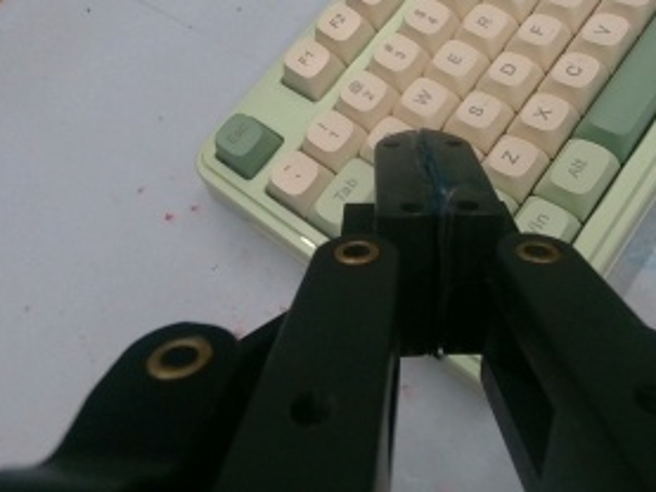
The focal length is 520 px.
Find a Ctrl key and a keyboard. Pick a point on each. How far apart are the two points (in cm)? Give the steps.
Ctrl key: at (249, 143), depth ~ 17.8 cm
Keyboard: at (545, 39), depth ~ 17.5 cm
Gap across the image ~ 10.7 cm
Depth gap = 17.8 - 17.5 = 0.3 cm
Total distance = sqrt(gap across the image**2 + depth gap**2) = sqrt(10.7**2 + 0.3**2) = 10.7 cm
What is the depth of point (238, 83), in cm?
24.5
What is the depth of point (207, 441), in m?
0.054
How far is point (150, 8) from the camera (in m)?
0.287
